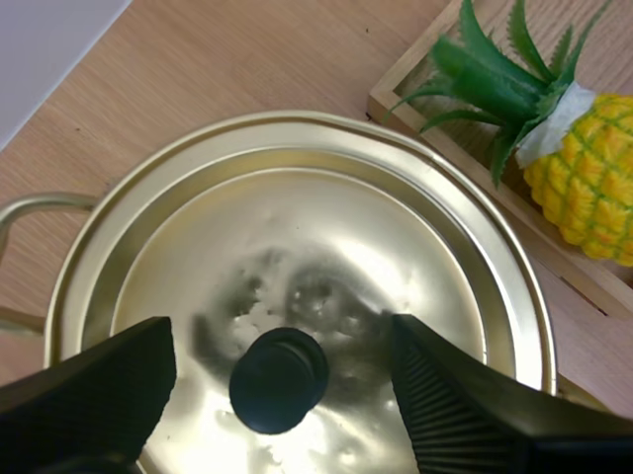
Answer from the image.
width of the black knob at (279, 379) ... 0.9 in
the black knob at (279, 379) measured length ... 1.3 in
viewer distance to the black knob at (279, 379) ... 4.0 in
